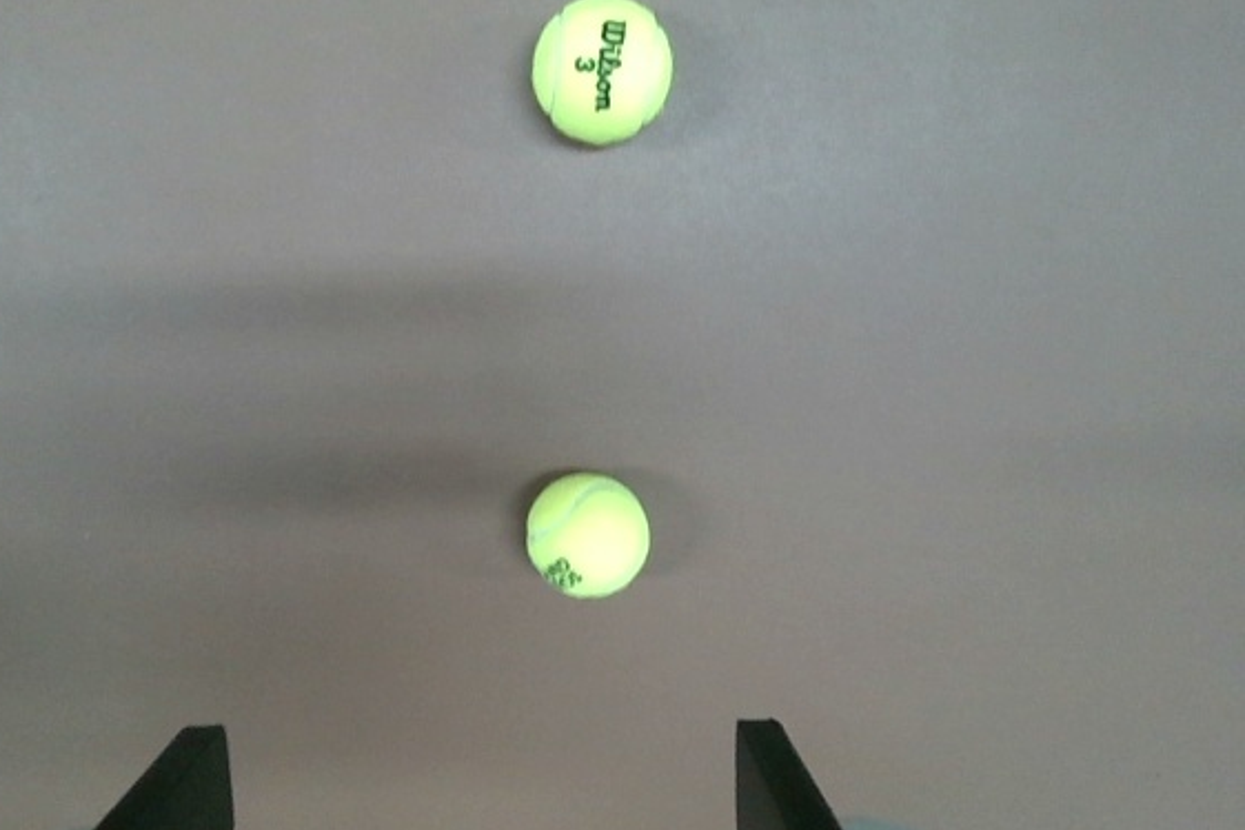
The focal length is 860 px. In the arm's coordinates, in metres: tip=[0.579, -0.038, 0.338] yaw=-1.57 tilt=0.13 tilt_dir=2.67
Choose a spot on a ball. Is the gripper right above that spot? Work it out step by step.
Ball: pixel (602, 72)
Going straight down, the gripper lands at: (549, 394)
Error right in the image ≈ 0.028 m
Error up in the image ≈ 0.165 m
Image right, in the arm's axes = (cos(yaw), sin(yaw)) = (cos(-1.57), sin(-1.57)) = (0.001, -1.000)
Image up, in the arm's axes = (-sin(yaw), cos(yaw)) = (1.000, 0.001)
Move = error right × image right + error up × image up = 0.028 × (0.001, -1.000) + 0.165 × (1.000, 0.001) = (0.165, -0.028) m
Target = tip + move = (0.579, -0.038) + (0.165, -0.028) = (0.744, -0.066) m
Length of the move = √(0.165² + (-0.028)²) = 0.167 m
Lined up (within 0.02 m)? 0.167 ≥ 0.02, so no
